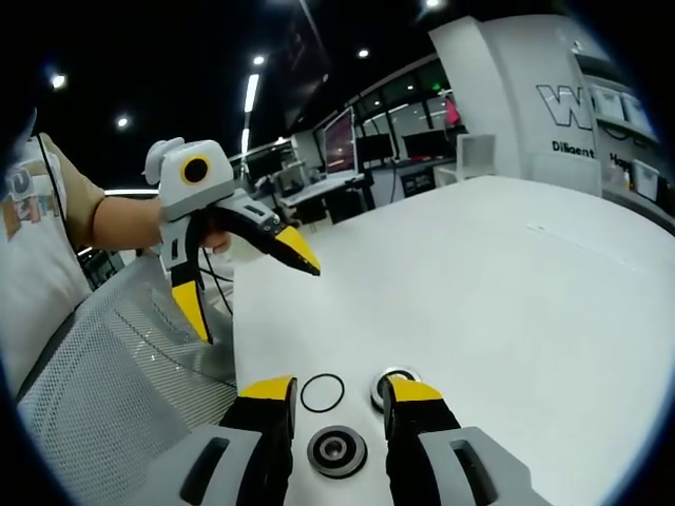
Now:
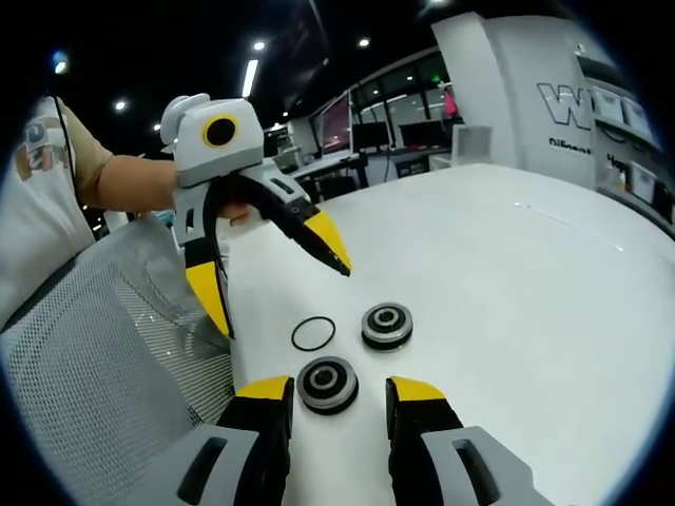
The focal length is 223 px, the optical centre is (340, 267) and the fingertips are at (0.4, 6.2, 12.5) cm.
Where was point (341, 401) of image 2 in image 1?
[351, 469]
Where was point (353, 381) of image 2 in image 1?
[362, 447]
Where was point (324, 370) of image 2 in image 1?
[333, 441]
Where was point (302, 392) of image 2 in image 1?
[312, 459]
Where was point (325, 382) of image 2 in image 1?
[335, 453]
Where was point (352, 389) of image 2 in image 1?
[362, 456]
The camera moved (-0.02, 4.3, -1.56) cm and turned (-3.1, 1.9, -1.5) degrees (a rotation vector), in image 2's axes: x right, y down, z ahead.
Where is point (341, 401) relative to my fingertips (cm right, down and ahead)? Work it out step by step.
Same point in image 1: (351, 469)
Lens distortion: too large to triangulate
Estimated depth ≈ 12.6 cm
Right of the camera ≈ 0.1 cm
Down from the camera ≈ 8.7 cm
Offset = (right, down, depth) - fingertips = (0.1, 8.7, 12.6) - (0.4, 6.2, 12.5) = (-0.3, 2.5, 0.1) cm
Is that point where the fingertips would close? no
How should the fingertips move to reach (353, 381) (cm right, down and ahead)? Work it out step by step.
Same point in image 1: (362, 447)
Lens distortion: too large to triangulate
Estimated depth ≈ 13.7 cm
Right of the camera ≈ 0.9 cm
Down from the camera ≈ 7.7 cm
Offset = (right, down, depth) - fingertips = (0.9, 7.7, 13.7) - (0.4, 6.2, 12.5) = (0.5, 1.5, 1.2) cm
Is that point where the fingertips would close? maybe
